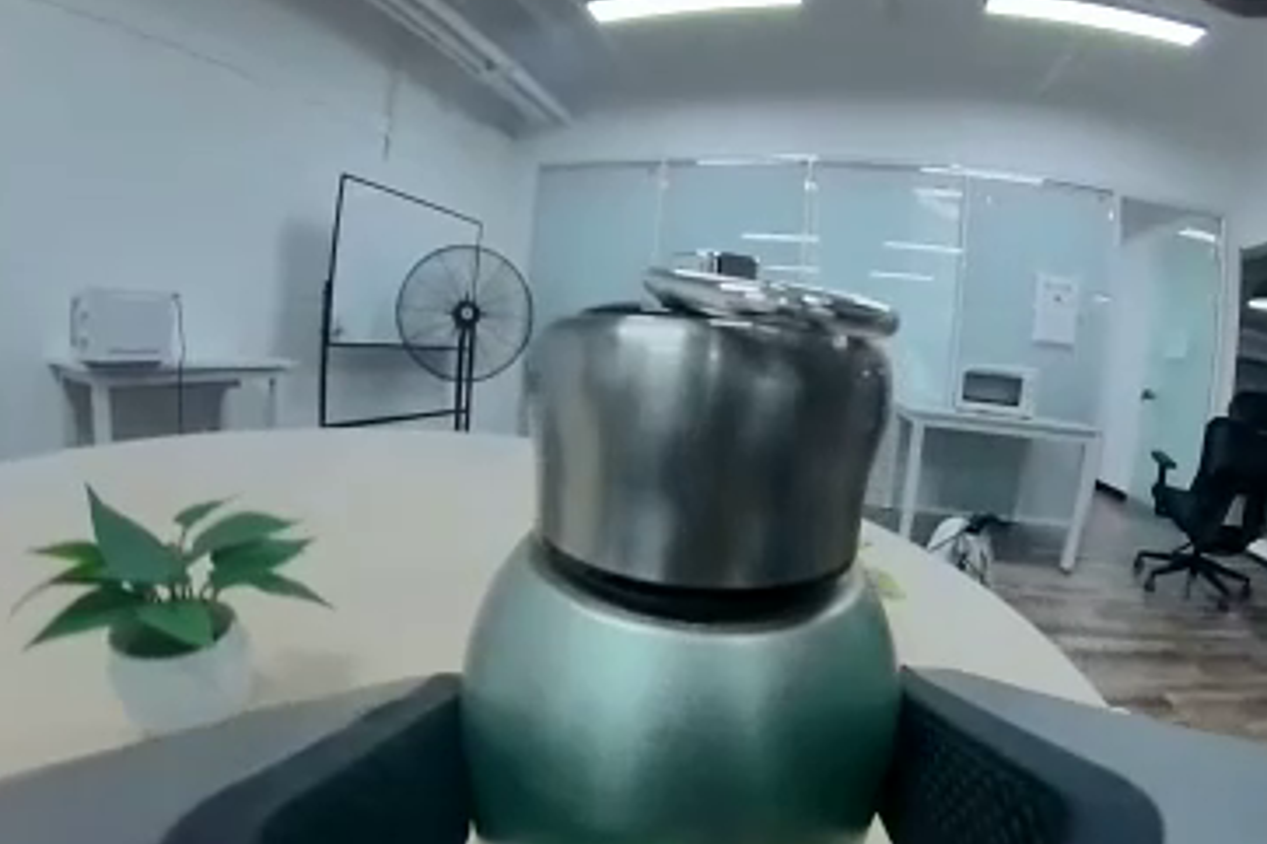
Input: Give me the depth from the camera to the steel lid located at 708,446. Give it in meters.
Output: roughly 0.088 meters
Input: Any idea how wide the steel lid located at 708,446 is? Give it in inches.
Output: roughly 2.5 inches
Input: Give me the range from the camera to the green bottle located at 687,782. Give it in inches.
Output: roughly 3.4 inches
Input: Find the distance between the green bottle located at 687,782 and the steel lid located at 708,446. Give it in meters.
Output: roughly 0.062 meters
